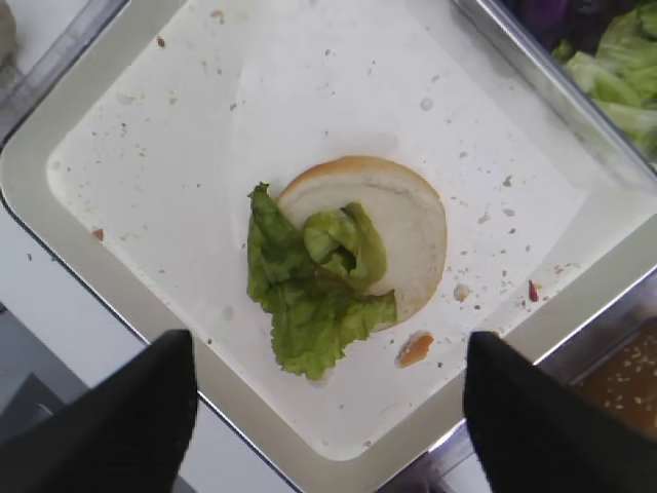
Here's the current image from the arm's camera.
What's the camera depth reading for the spot at pixel (247,112)?
Close to 9.9 inches.
Determine the distance from the spot at pixel (388,139) to the spot at pixel (201,80).
The distance is about 3.8 inches.
How far off is the spot at pixel (204,153) from the spot at pixel (426,286)?
Straight line: 5.1 inches.
How far does the camera sit from the spot at pixel (403,193)?
9.5 inches from the camera.
